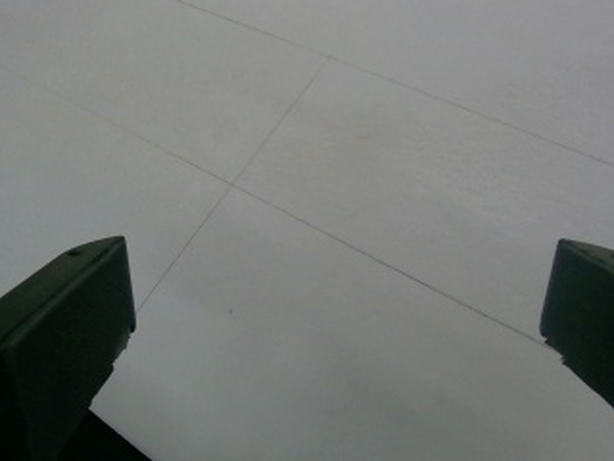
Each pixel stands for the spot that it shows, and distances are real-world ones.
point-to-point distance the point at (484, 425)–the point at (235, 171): 15 centimetres
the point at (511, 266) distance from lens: 17 centimetres
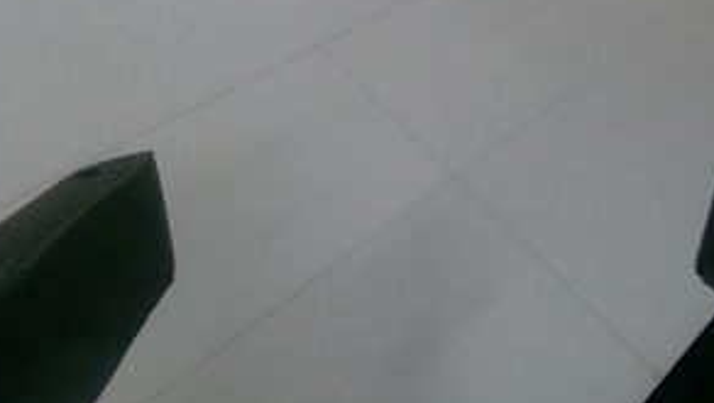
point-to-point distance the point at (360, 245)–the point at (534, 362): 8 centimetres
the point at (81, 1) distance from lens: 26 centimetres
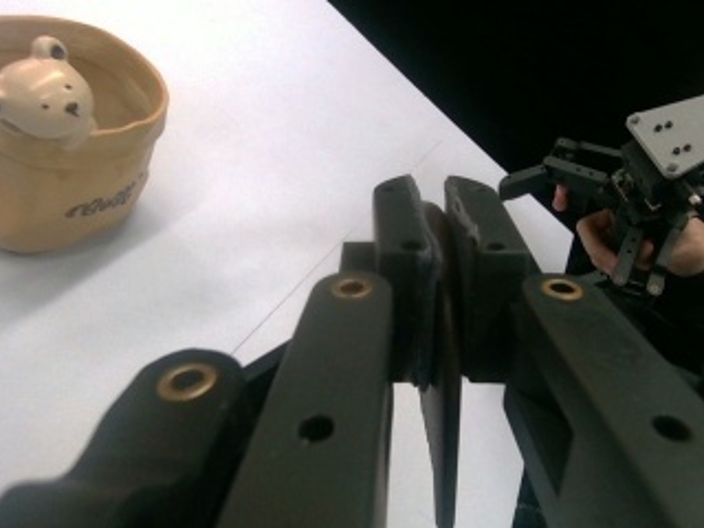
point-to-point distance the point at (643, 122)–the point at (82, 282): 34 centimetres
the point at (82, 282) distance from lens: 24 centimetres
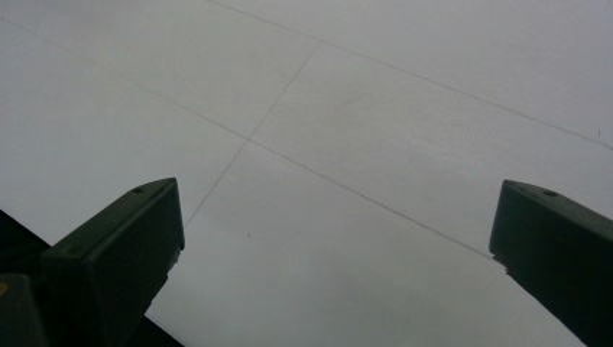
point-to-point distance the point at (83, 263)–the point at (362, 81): 19 centimetres
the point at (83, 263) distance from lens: 5 centimetres
